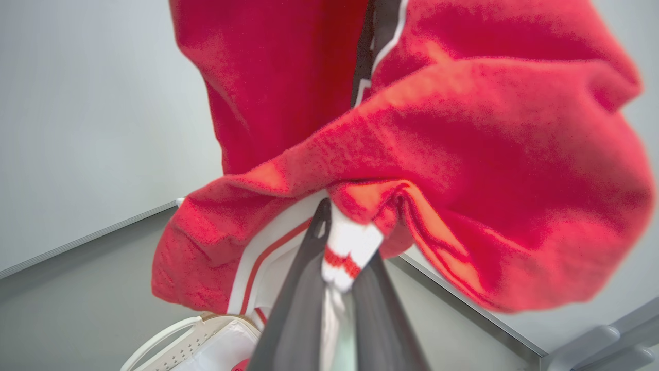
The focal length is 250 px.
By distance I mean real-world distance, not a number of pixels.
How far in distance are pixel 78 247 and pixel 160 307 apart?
0.847 ft

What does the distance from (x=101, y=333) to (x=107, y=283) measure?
107mm

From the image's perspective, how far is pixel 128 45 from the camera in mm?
387

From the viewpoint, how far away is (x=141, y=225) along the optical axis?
25.37 inches

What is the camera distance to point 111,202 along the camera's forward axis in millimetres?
502

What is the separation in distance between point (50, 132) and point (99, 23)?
0.598 feet

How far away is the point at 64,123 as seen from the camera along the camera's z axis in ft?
1.23

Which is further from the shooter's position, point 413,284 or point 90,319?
point 413,284

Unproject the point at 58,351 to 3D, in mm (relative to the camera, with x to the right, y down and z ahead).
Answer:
(-475, 292, 405)

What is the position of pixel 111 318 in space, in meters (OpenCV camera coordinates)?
(-0.424, 0.259, 0.469)

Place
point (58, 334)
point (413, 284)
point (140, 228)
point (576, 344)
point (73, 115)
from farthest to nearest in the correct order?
point (413, 284), point (140, 228), point (576, 344), point (58, 334), point (73, 115)

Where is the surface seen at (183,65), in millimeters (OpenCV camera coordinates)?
(-279, -229, 471)

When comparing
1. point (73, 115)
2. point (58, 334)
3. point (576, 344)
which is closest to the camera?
point (73, 115)

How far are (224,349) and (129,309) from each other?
0.807 feet

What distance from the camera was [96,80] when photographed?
37.8 centimetres

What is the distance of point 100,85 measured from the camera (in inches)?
15.21

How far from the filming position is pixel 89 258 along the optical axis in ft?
1.79

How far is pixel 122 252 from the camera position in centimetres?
57.7

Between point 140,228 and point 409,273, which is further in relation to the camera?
point 409,273

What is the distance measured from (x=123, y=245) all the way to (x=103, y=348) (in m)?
0.24

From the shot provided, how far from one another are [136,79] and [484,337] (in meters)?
0.96

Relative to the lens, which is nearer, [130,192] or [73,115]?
[73,115]

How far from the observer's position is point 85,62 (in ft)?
1.17
